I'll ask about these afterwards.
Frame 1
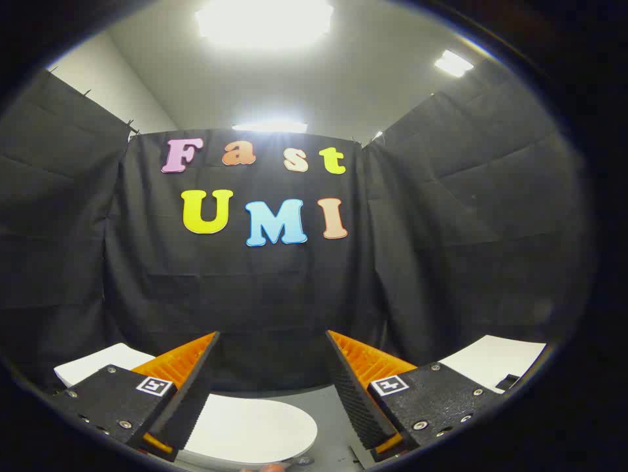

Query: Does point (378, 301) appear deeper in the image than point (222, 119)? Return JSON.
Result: {"result": false}
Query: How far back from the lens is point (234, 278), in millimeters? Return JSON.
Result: {"result_mm": 1141}
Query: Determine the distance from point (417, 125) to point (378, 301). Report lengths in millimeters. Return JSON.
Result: {"result_mm": 1329}
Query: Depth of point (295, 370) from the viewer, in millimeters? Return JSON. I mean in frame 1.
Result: {"result_mm": 1060}
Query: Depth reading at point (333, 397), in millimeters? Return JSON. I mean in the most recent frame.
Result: {"result_mm": 943}
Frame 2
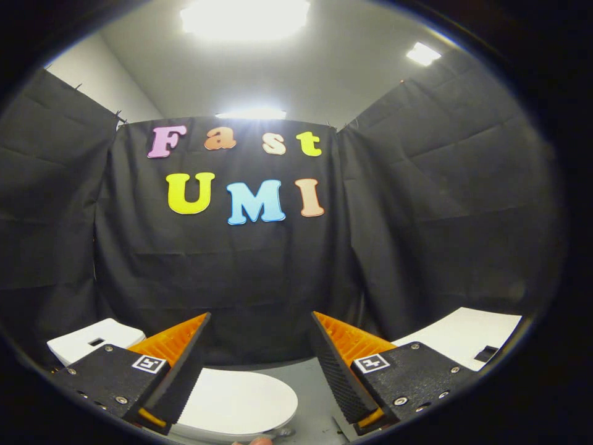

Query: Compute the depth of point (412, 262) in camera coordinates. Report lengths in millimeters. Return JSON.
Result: {"result_mm": 852}
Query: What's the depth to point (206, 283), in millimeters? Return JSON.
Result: {"result_mm": 1061}
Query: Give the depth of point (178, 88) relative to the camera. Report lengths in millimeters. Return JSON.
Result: {"result_mm": 2103}
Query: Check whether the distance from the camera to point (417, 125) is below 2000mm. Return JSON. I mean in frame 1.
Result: {"result": true}
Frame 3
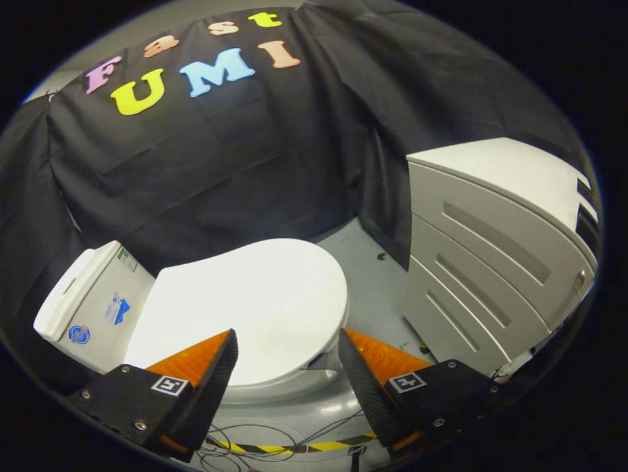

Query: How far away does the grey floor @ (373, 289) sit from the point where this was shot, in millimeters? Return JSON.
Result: {"result_mm": 811}
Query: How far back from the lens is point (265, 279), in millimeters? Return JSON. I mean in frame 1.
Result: {"result_mm": 1192}
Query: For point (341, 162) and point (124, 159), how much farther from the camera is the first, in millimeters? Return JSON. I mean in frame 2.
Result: {"result_mm": 550}
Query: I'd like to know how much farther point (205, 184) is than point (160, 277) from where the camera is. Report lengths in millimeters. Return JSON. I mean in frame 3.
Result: {"result_mm": 539}
